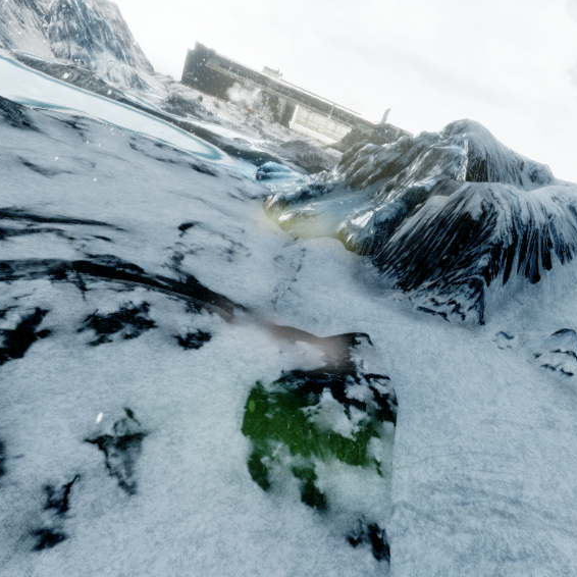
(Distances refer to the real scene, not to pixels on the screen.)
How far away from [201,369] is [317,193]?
26.6 feet

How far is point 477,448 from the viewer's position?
3691 mm

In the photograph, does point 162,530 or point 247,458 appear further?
point 247,458

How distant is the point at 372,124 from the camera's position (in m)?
40.6

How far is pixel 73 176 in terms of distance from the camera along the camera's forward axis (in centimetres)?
763

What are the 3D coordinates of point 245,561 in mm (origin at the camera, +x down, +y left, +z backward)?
(2040, 323, -2549)

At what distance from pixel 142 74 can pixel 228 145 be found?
827 inches

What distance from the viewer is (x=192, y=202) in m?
9.05

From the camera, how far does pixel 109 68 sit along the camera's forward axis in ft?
82.6

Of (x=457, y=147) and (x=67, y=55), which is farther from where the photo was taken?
(x=67, y=55)

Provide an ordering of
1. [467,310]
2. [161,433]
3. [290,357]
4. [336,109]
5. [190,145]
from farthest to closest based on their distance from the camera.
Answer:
[336,109], [190,145], [467,310], [290,357], [161,433]

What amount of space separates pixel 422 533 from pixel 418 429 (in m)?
1.08

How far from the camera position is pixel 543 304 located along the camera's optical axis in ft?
19.1

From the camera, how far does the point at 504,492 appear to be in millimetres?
3261

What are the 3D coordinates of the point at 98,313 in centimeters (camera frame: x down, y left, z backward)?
(27, 212, -371)

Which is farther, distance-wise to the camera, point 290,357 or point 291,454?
point 290,357

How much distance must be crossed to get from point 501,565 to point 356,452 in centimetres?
139

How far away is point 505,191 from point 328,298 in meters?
4.00

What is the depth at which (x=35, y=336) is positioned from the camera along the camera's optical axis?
3.22 m

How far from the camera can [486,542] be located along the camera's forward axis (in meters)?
2.90

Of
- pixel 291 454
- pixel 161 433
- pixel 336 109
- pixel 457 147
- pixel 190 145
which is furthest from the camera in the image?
pixel 336 109

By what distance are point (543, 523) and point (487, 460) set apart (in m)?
0.64

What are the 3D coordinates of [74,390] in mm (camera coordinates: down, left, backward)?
(916, 1927, -3027)
